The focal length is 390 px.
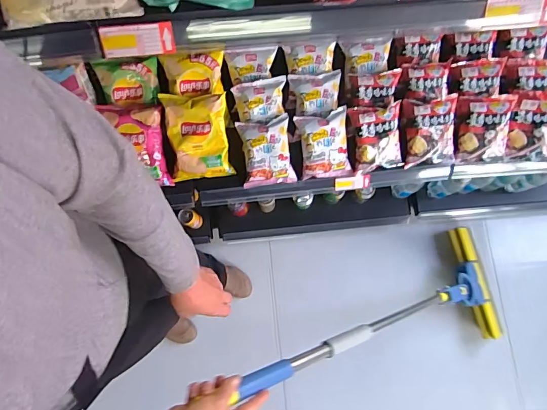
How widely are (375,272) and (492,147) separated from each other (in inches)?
21.90

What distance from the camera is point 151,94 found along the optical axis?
979mm

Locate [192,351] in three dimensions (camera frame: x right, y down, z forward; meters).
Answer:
(-0.272, 0.494, 1.316)

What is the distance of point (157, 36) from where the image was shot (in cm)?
50.9

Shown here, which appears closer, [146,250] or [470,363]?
[146,250]

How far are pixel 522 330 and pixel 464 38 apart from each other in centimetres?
110.1

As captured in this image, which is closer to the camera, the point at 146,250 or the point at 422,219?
the point at 146,250

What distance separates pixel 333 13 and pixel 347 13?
0.062ft

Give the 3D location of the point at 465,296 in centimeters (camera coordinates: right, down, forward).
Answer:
(54.9, 26.3, 111.5)

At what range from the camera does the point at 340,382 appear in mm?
1359

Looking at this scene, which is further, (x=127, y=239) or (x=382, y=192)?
(x=382, y=192)

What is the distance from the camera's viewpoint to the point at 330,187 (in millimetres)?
1043

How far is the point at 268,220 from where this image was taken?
134.1 cm

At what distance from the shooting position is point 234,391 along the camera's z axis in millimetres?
556

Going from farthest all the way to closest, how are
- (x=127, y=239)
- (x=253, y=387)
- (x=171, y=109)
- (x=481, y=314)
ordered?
(x=481, y=314) > (x=171, y=109) > (x=253, y=387) > (x=127, y=239)

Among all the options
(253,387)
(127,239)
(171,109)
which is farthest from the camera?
(171,109)

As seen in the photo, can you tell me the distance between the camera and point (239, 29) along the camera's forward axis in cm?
52.4

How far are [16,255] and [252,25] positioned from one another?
0.40 meters

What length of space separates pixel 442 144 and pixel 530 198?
0.54m

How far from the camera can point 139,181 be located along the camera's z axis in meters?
0.41

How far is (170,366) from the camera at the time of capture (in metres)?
1.28

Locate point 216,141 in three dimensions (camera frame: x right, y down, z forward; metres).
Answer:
(-0.142, -0.157, 0.972)

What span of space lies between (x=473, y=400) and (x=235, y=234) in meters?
0.94
